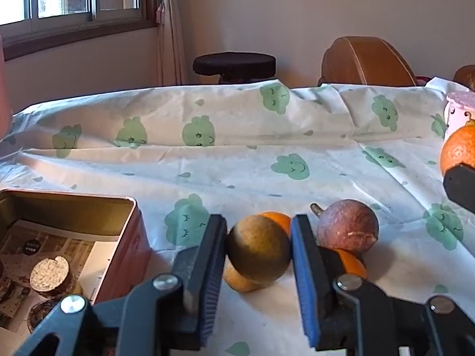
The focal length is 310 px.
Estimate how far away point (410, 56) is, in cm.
230.7
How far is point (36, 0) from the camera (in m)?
1.04
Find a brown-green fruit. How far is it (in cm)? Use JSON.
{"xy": [259, 250], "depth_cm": 10.6}
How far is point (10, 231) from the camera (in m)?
0.21
